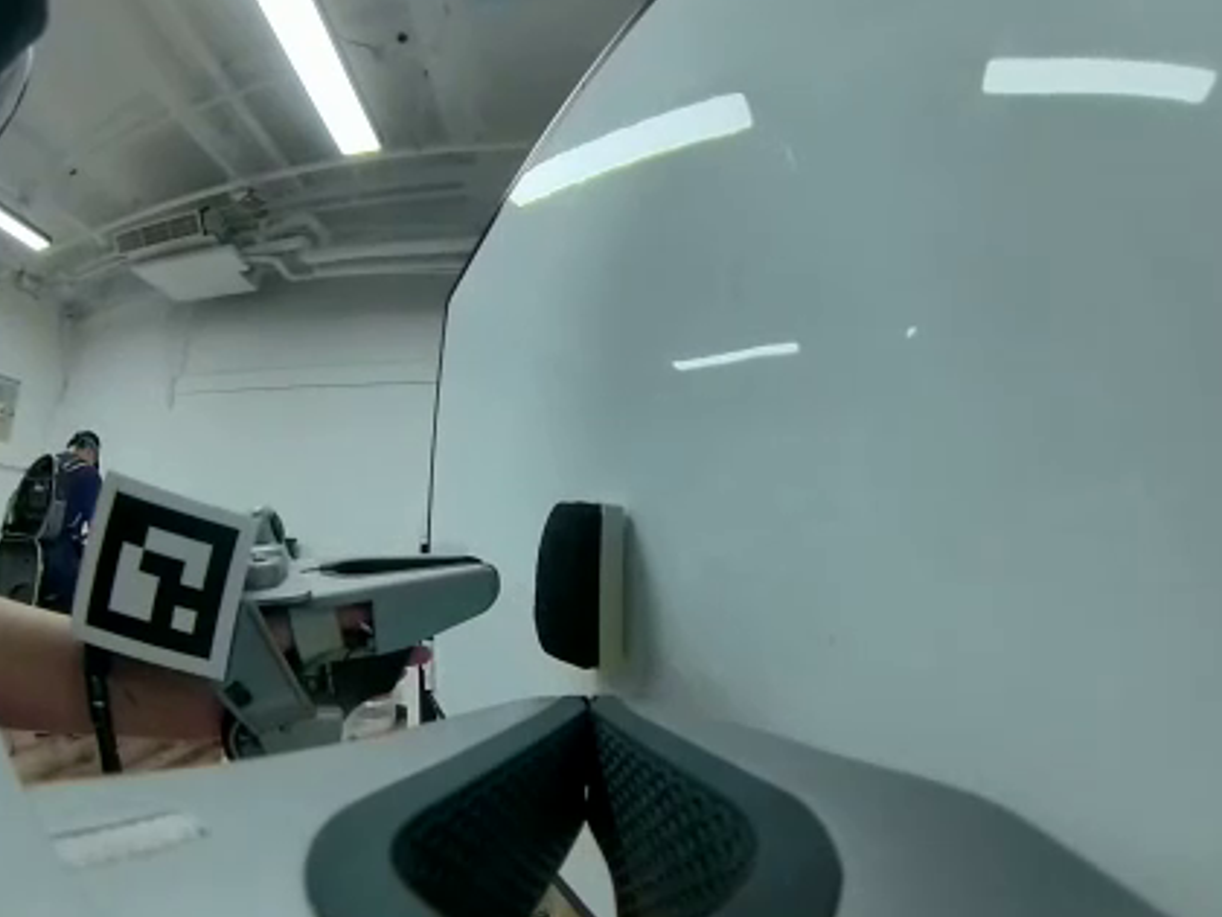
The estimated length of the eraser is 4 in.
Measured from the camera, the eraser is 11 in away.
